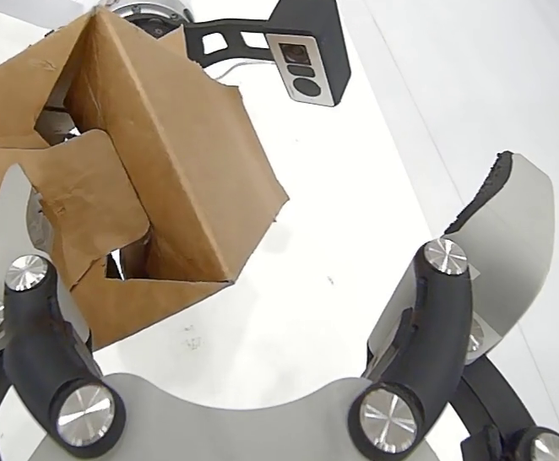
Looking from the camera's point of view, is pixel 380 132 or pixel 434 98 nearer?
pixel 380 132

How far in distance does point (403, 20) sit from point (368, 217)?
132.2 centimetres

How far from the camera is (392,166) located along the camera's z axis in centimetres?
54.5

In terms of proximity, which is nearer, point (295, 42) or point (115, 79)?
point (115, 79)

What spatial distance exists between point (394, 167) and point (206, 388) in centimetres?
34.0

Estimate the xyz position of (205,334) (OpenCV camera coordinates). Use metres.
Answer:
(-0.082, 0.107, 0.445)

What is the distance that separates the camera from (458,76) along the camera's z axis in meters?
1.503

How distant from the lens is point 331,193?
1.691 feet

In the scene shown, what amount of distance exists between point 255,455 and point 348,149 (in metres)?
0.498

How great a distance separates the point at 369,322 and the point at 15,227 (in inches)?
17.14

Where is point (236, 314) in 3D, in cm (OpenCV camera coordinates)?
(-5.3, 8.9, 45.7)

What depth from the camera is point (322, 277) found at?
0.489m

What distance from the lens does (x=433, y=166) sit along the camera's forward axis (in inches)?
54.29

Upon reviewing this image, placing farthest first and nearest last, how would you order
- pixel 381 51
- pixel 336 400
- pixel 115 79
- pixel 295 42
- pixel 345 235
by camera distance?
pixel 381 51 > pixel 345 235 > pixel 295 42 > pixel 115 79 > pixel 336 400

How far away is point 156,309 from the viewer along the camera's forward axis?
0.140 metres

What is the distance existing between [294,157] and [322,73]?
0.288 meters

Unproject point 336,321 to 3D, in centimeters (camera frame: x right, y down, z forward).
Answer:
(5.5, 9.9, 48.1)

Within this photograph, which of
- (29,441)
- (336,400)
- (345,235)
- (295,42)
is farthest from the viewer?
(345,235)

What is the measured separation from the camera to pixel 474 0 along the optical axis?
1.632 m

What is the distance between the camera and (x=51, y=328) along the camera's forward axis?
7.9 centimetres

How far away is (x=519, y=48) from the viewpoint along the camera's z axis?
1623mm

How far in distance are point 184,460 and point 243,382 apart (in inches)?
15.74

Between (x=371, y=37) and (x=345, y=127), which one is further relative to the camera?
(x=371, y=37)
